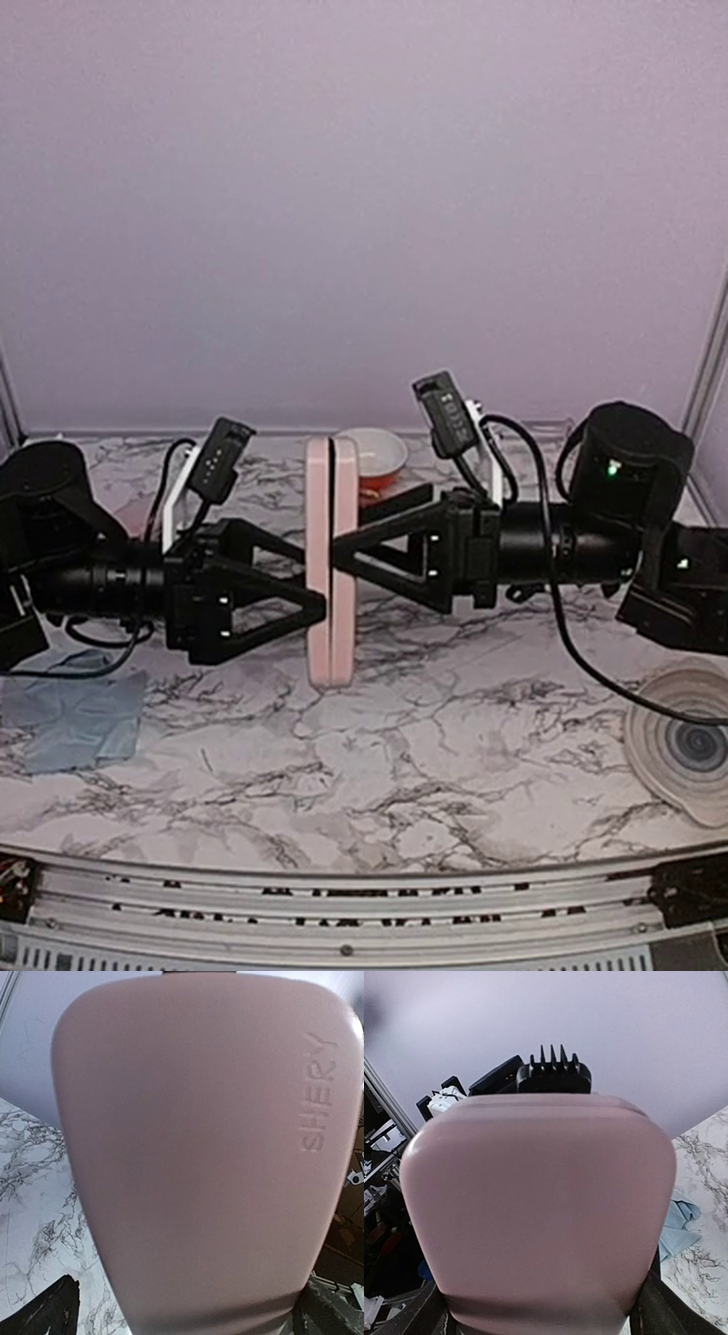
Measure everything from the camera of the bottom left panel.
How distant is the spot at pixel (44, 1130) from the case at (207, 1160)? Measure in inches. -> Roughly 27.0 inches in a straight line.
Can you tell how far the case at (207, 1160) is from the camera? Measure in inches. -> Roughly 2.2 inches.
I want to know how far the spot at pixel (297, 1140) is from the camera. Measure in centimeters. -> 5.3 centimeters from the camera.
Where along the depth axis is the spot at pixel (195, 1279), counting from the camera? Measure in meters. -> It's about 0.068 meters away.
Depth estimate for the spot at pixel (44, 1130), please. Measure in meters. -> Its depth is about 0.624 meters.
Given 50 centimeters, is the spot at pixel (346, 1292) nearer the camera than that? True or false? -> False
